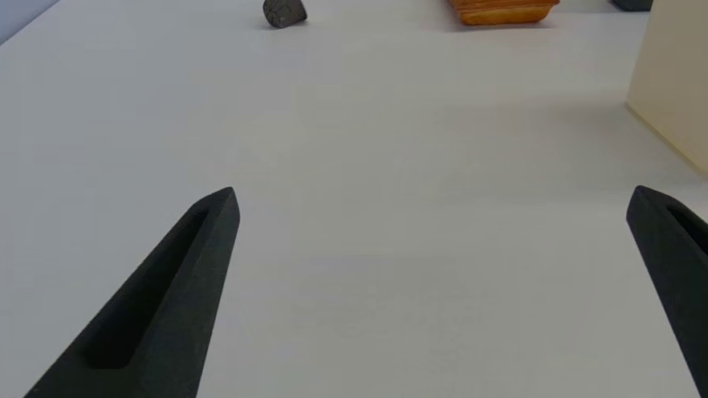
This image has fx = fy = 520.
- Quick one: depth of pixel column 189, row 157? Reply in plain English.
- Along the camera's viewing axis, pixel column 189, row 157 is 305 millimeters out.
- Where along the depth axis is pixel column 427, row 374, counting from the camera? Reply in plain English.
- The camera depth at pixel column 427, row 374 is 185 millimeters.
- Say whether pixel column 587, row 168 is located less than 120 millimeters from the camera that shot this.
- No.
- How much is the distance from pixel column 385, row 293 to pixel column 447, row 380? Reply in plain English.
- In the real scene, pixel column 385, row 293 and pixel column 447, row 380 are separated by 48 millimeters, point to point.
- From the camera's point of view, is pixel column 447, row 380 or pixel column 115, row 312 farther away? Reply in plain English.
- Of the two, pixel column 115, row 312 and pixel column 447, row 380, the farther is pixel column 447, row 380.
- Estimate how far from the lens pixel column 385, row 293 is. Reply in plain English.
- Pixel column 385, row 293 sits 217 millimeters from the camera.
